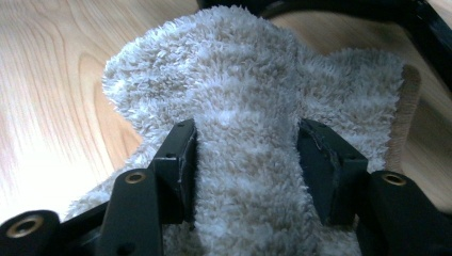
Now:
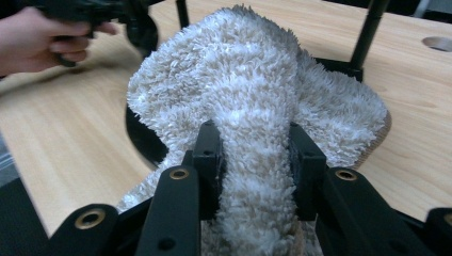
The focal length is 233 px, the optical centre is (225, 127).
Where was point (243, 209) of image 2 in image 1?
moved
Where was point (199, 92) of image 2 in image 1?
moved
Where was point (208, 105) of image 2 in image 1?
moved
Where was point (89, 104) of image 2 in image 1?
[24, 75]
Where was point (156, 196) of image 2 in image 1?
on the gripper
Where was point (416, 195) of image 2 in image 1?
out of view
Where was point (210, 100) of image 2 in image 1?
moved
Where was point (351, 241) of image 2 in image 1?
on the gripper
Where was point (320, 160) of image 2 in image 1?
on the gripper
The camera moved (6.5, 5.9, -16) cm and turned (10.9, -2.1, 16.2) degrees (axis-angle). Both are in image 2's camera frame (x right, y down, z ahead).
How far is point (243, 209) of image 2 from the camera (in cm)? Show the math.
Same point in image 1: it moved, so can't triangulate
Depth by eye ≈ 8.0 cm
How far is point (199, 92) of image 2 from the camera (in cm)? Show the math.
Same point in image 1: it moved, so can't triangulate
Depth by eye ≈ 14.9 cm
